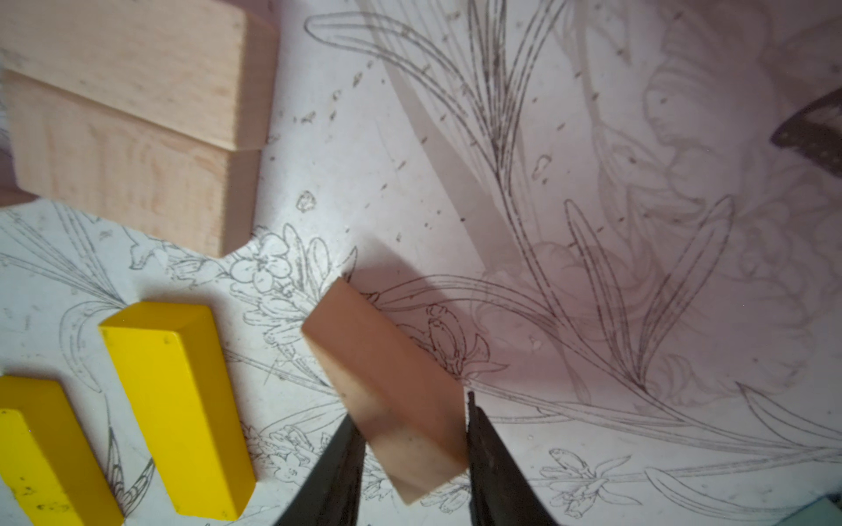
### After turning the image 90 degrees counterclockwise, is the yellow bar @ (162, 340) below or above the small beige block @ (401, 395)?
below

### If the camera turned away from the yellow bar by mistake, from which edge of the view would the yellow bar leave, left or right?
left

